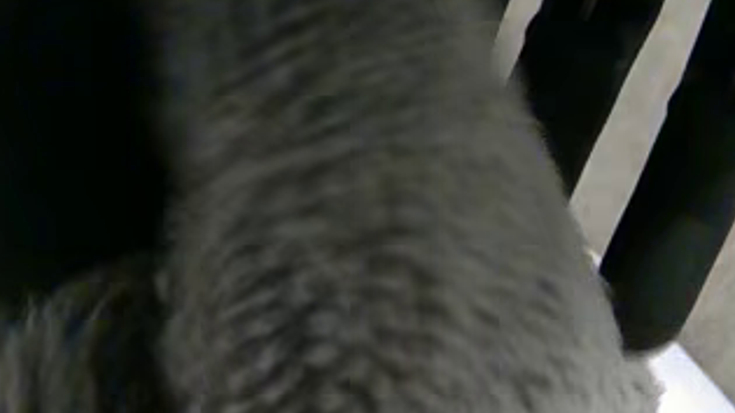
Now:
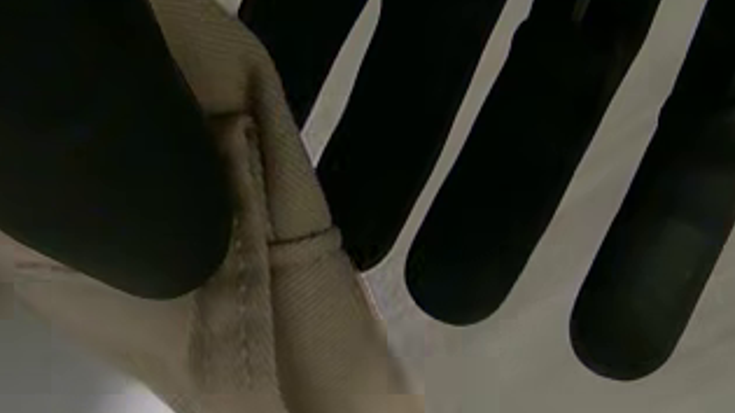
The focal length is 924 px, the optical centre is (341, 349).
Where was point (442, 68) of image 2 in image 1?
moved
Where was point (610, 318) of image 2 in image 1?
moved
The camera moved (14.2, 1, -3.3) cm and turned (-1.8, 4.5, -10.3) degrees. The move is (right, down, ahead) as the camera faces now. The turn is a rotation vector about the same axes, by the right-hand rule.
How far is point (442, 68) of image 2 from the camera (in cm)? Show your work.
In image 1: it moved, so can't triangulate
Depth ≈ 13.7 cm
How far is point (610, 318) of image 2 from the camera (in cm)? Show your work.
In image 1: it moved, so can't triangulate
Depth ≈ 12.4 cm
